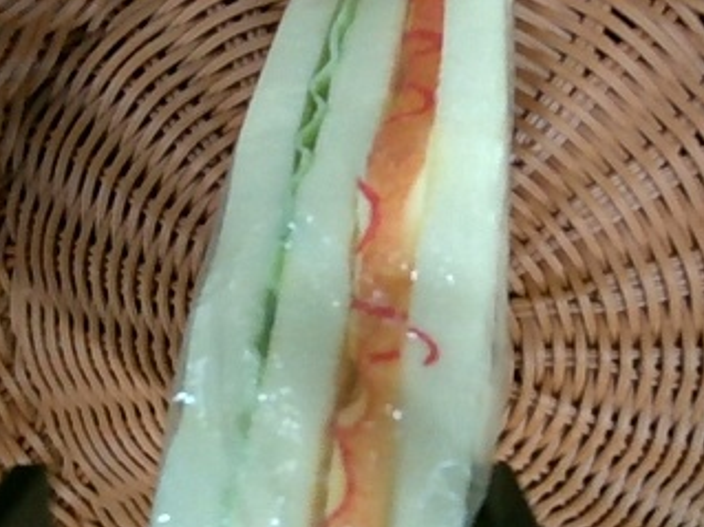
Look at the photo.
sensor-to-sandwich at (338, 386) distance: 5 in
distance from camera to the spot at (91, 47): 9 in
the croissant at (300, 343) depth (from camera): not in this picture
